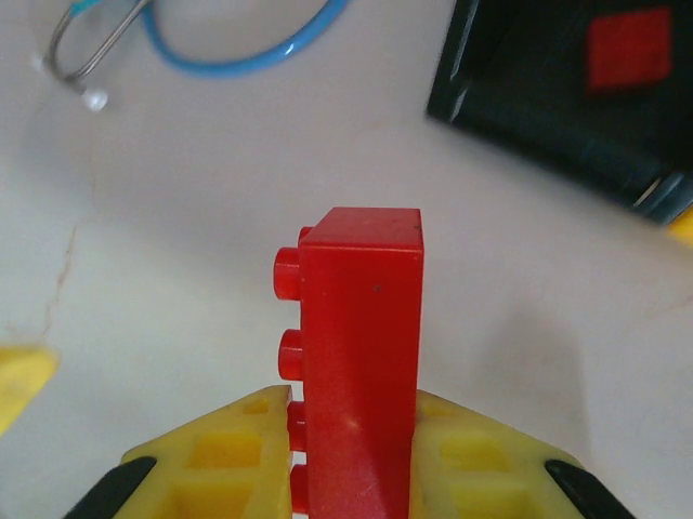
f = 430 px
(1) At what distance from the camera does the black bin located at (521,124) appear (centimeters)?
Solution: Approximately 19.2 cm
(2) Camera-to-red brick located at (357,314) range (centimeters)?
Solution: Approximately 7.2 cm
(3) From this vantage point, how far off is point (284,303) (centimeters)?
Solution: Approximately 25.8 cm
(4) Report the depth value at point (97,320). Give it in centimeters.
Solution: Approximately 29.3 cm
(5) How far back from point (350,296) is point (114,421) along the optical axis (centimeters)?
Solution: Approximately 21.5 cm
